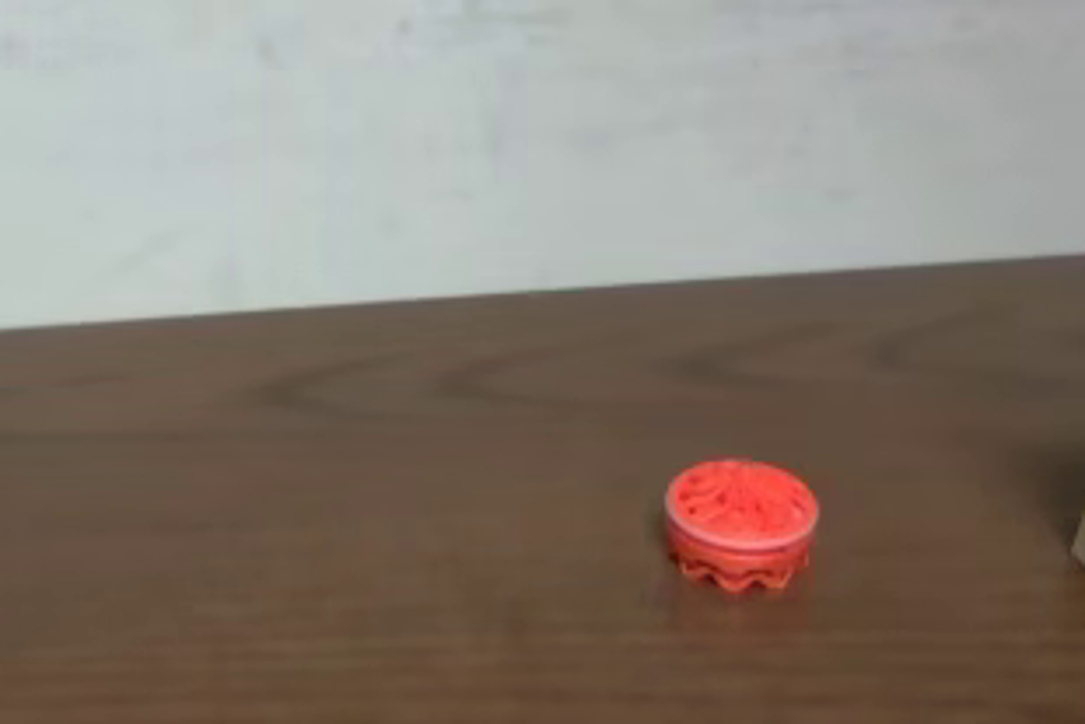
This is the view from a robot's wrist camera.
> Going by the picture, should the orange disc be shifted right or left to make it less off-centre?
left
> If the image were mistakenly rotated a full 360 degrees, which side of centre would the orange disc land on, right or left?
right
